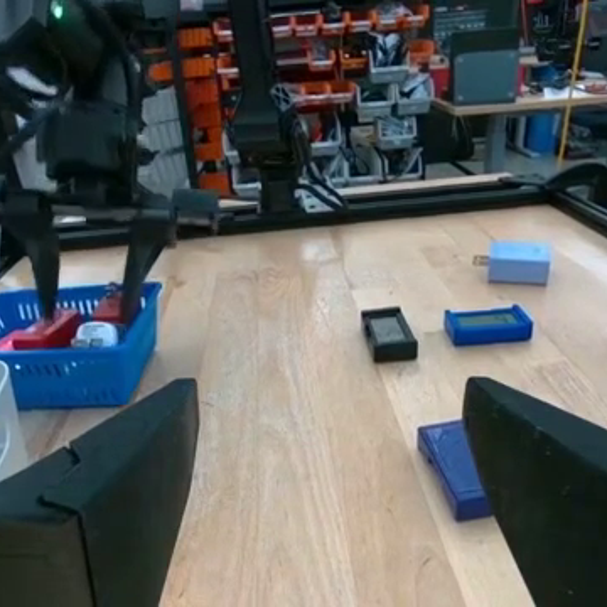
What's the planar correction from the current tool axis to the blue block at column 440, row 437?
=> 83 millimeters right, 127 millimeters down
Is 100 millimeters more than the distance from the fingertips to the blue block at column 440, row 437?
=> no
